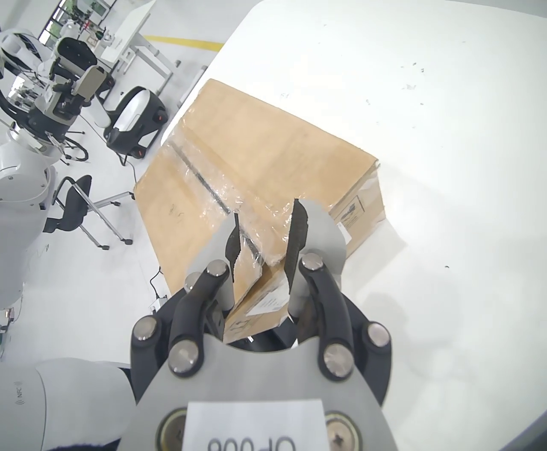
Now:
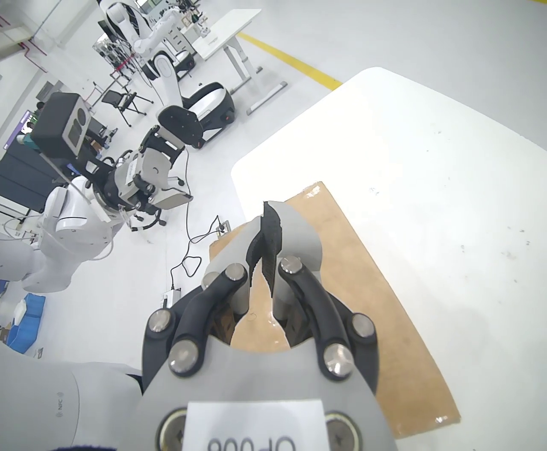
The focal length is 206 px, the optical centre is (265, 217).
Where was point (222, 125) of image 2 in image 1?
[157, 127]
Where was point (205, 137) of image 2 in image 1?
[143, 144]
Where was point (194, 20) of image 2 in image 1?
[99, 37]
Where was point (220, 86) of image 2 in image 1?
[142, 88]
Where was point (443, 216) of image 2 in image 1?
[346, 85]
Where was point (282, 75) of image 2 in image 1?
[201, 60]
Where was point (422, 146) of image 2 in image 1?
[314, 41]
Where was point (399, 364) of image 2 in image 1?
[296, 163]
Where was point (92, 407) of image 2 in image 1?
[61, 394]
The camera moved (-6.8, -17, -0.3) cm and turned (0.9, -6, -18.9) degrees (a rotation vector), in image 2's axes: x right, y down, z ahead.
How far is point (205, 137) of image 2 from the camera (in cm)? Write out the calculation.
In image 1: (143, 144)
Lens distortion: small
Without the rotation = (143, 144) rotated by (-0.9, 6, 18.9) degrees = (198, 121)
Parallax in y = 121 - 137 = -16 px
Pixels from centre = 121 - 217 = -96 px
Depth = (focal length * move down - pixels from centre * move ahead) / parallax = (206 * (-17) - (-96) * (-0.3)) / (-16) = (-3502 - 28.8) / (-16) = -3530.8 / (-16) = 220.7 cm
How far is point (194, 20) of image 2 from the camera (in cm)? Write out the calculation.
In image 1: (99, 37)
Lens distortion: too large to triangulate
Depth ~ 324.3 cm
